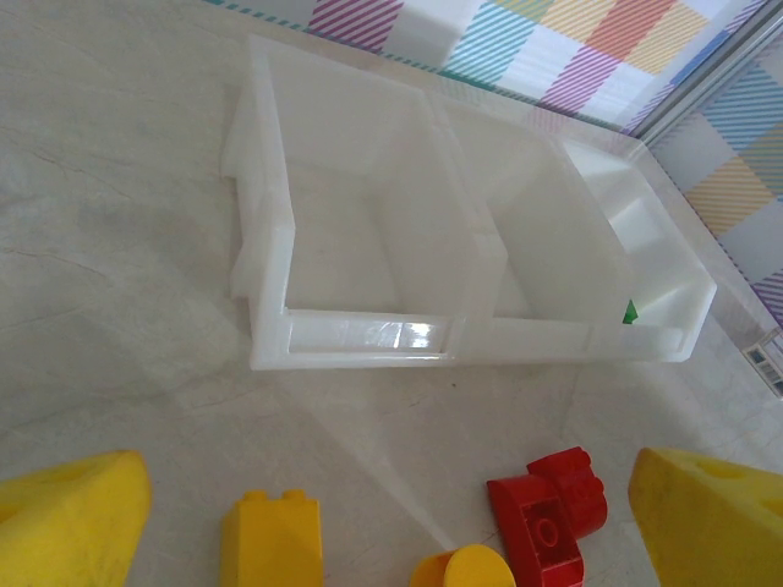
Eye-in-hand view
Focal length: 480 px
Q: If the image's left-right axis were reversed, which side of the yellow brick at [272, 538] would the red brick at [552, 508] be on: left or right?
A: left
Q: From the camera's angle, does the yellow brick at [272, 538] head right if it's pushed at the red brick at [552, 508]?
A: yes
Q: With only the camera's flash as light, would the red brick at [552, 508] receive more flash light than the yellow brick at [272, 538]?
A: no
